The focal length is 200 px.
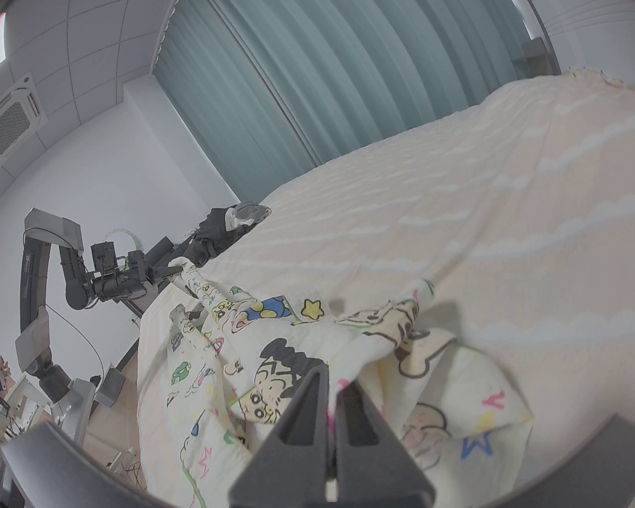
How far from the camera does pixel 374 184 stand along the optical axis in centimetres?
46.4

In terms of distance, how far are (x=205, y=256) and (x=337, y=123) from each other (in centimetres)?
129.7

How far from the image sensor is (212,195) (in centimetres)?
256.4

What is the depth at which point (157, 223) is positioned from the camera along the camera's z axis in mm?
2212

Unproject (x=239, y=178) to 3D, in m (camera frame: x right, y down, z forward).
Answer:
(-0.995, -0.966, 2.439)

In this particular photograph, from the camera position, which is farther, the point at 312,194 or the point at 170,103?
the point at 170,103

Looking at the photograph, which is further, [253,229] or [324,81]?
[324,81]

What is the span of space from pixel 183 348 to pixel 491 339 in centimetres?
43.1

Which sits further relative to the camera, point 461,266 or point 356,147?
point 356,147

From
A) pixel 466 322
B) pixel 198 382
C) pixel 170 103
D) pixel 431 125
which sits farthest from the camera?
pixel 170 103

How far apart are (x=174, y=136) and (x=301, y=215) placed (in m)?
2.814

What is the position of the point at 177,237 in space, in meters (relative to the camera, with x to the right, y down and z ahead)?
(-1.841, -0.227, 2.383)

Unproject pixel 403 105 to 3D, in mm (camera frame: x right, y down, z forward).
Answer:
(540, -951, 1070)

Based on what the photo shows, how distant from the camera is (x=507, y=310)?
0.102m

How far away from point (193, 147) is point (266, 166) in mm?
1246

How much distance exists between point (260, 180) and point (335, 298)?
7.656 feet

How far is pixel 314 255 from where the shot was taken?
1.100ft

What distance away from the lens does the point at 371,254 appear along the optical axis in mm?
244

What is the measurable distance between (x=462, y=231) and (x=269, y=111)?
76.99 inches

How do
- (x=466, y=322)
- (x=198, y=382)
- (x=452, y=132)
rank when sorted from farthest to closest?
(x=452, y=132) → (x=198, y=382) → (x=466, y=322)

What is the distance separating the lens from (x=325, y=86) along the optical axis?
1.217 metres

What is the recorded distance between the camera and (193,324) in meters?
0.366

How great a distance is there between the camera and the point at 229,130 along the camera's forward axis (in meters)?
1.954
